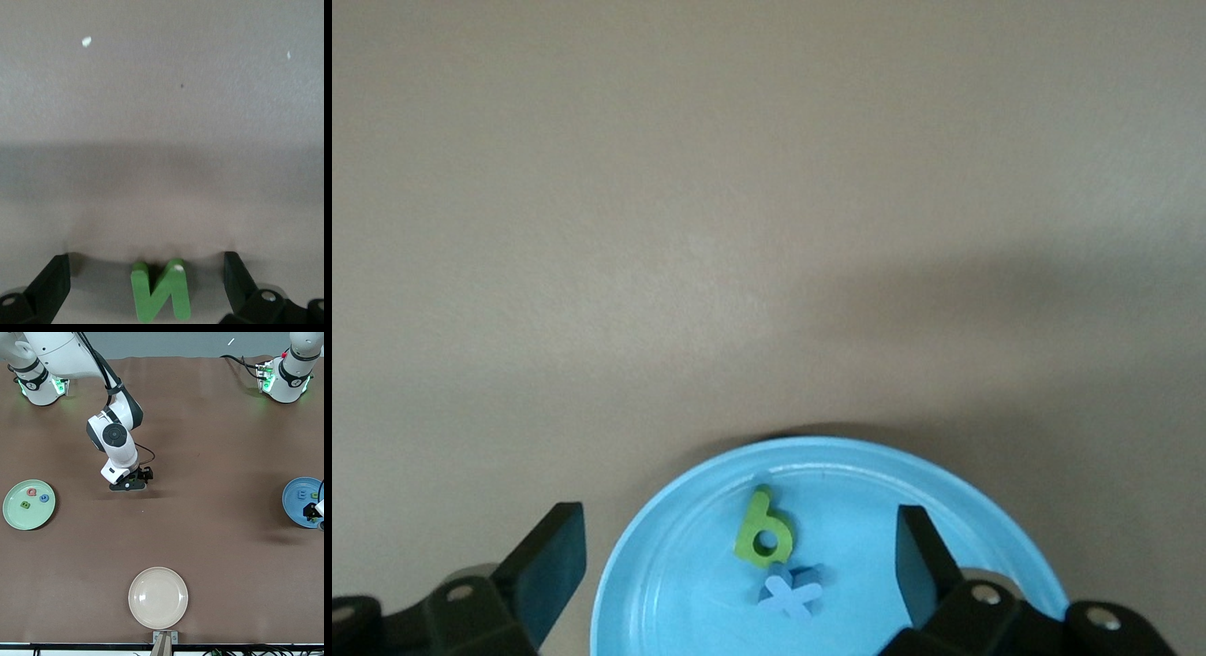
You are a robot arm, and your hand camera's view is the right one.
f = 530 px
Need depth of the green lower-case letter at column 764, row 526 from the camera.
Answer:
about 8.9 inches
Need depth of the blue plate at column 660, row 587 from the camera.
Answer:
about 9.4 inches
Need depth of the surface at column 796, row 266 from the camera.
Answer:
about 8.9 inches
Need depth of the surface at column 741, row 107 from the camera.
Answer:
about 8.9 inches
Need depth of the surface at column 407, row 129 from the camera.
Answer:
about 9.8 inches
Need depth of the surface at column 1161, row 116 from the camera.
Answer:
about 8.0 inches
